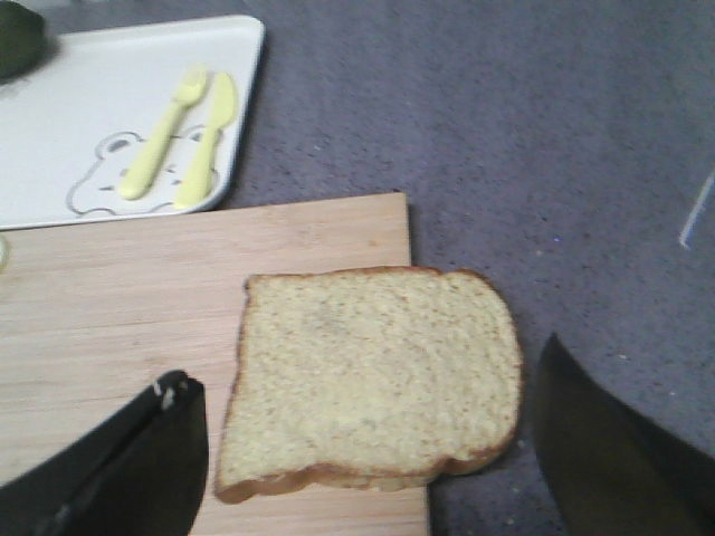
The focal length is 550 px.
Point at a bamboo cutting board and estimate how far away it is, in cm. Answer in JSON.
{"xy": [115, 304], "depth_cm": 33.4}
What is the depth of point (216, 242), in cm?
35.4
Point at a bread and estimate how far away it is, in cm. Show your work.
Location: (378, 380)
Endpoints: (233, 389), (521, 370)
Span in pixels = sqrt((521 - 233)**2 + (389 - 370)**2) = 289 px
Actual span ~ 14.0 cm
Depth = focal length * actual span / span in pixels = 550 * 14.0 / 289 = 26.6 cm
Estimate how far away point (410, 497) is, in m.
0.249
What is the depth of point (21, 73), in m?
0.543
